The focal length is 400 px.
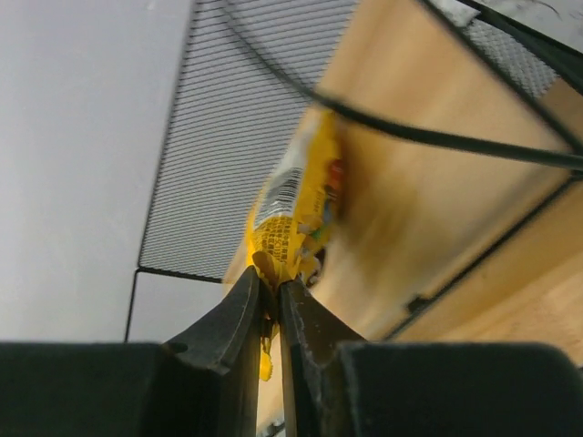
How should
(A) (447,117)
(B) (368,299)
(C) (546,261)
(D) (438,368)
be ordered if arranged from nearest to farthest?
(D) (438,368) < (A) (447,117) < (B) (368,299) < (C) (546,261)

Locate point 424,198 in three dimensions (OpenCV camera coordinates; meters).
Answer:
(0.046, -0.007, 0.139)

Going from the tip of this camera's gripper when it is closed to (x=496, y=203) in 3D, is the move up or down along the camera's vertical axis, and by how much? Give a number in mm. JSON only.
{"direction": "up", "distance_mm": 24}

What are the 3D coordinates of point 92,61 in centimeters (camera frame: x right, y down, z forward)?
(-21.5, -17.0, 41.5)

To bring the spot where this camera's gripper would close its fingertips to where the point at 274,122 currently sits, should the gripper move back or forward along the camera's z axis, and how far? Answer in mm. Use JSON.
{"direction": "forward", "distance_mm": 110}

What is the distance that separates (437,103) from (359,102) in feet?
0.18

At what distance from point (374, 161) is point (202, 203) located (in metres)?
0.17

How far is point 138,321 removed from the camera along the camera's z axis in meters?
0.57

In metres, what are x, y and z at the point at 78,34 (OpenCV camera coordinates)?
(-0.223, -0.193, 0.400)

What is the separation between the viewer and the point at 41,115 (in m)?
0.42

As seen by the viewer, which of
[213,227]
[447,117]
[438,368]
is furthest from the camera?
[213,227]

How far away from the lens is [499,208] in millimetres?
117

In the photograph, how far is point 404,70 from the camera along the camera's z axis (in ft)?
0.53

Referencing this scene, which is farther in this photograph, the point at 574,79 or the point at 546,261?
the point at 546,261

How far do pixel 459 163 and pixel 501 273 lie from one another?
0.19 meters

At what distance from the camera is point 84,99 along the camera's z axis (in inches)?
16.81

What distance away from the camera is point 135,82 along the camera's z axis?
1.430 feet

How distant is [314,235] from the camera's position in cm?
15.4

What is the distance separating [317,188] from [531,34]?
0.585 feet

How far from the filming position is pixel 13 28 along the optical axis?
380 mm

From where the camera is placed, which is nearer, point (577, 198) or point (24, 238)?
point (577, 198)

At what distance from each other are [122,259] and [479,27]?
47.4cm

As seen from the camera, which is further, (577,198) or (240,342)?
(577,198)

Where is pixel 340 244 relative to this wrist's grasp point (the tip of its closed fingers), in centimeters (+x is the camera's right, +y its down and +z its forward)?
(3.0, -0.8, 3.5)

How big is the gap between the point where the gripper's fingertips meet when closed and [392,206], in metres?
0.05

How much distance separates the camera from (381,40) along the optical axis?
0.18 m
